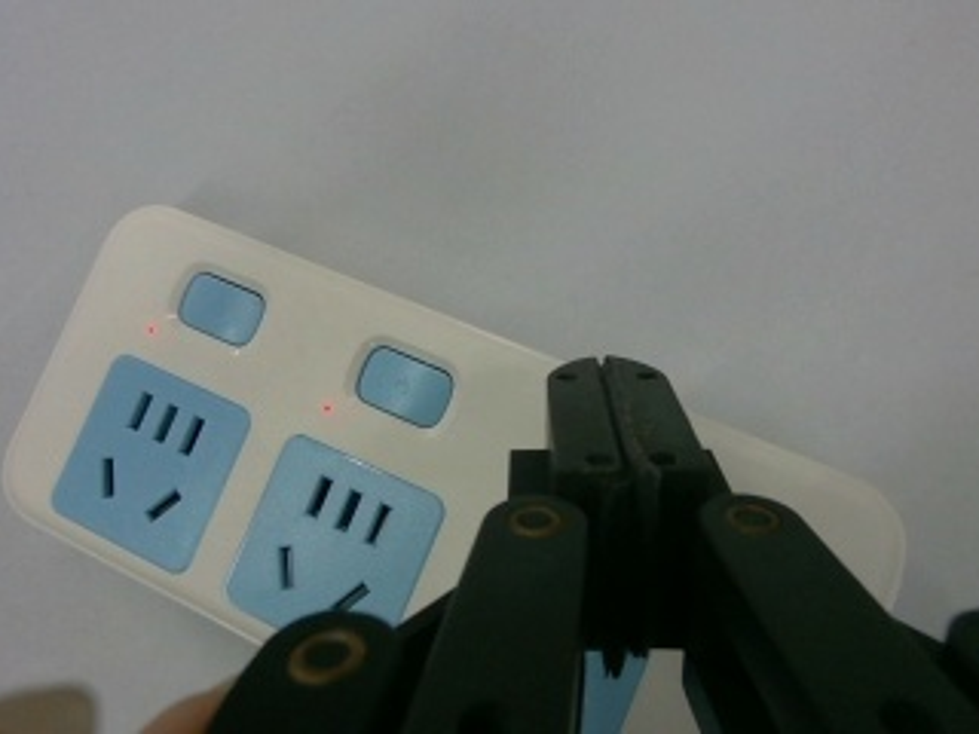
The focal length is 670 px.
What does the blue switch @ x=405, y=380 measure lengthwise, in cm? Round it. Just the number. 2
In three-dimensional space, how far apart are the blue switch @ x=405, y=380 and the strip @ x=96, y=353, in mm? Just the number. 68
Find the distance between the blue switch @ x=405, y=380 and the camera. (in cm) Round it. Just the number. 13
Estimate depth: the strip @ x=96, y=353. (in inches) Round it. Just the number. 5
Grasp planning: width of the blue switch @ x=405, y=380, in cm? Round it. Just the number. 1
